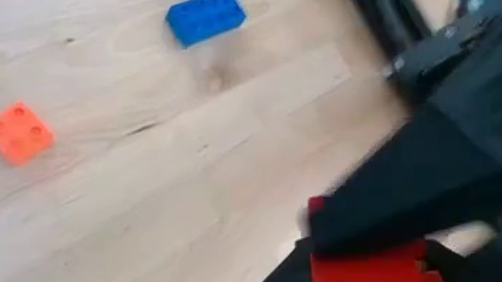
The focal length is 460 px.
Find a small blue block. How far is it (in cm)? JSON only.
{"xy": [207, 14], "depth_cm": 41.0}
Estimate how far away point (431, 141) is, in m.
0.09
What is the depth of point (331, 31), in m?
0.51
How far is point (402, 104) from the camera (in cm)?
53.7
